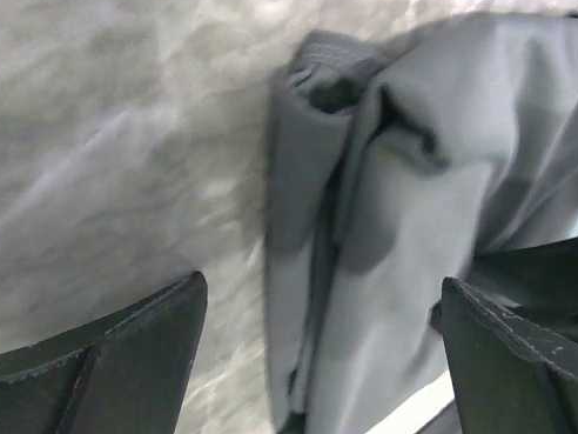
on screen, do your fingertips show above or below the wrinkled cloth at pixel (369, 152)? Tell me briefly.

In the frame, the fingertips are below the wrinkled cloth at pixel (369, 152).

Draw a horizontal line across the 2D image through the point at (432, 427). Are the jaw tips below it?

No.

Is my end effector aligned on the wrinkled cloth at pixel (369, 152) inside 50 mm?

Yes

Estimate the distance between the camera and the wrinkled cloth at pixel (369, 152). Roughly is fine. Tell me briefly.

Estimated at 143 mm.

